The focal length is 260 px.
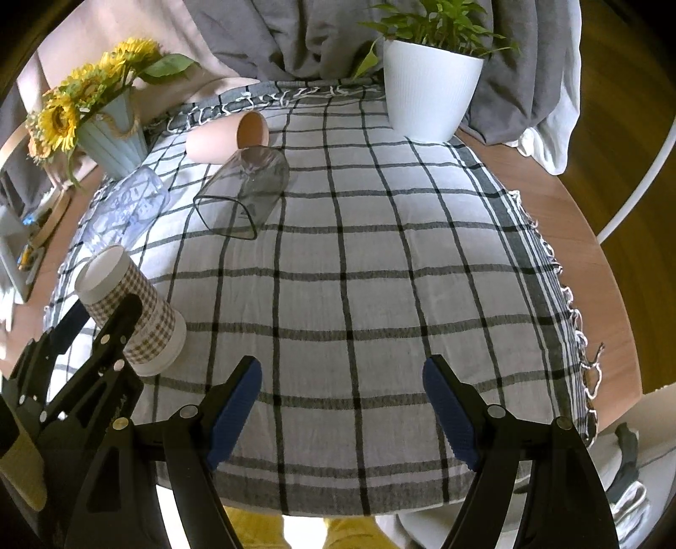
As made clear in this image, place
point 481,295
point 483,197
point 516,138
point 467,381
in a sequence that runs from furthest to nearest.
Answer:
point 516,138
point 483,197
point 481,295
point 467,381

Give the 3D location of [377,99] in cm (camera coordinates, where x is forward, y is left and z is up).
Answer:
(39.8, -7.2, 35.8)

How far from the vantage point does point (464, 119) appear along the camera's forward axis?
0.364 meters

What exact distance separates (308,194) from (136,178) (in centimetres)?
24.1

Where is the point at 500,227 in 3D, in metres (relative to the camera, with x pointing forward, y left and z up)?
(0.259, -0.190, 0.070)

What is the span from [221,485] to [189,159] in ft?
1.432

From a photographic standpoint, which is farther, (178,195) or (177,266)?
(178,195)

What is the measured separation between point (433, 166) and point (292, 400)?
0.323 metres

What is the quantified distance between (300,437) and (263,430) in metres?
0.029

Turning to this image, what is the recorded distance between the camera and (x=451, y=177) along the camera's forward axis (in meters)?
0.297

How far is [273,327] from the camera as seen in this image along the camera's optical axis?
21.4 cm

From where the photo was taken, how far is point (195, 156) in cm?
29.5

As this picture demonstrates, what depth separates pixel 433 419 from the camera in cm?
17.1

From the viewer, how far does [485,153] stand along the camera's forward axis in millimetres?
346

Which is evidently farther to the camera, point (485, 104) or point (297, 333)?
point (485, 104)

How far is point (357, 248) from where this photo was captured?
24.8 centimetres

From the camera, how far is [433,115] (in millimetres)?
293

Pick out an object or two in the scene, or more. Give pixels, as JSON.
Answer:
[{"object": "round wooden table", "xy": [592, 236]}]
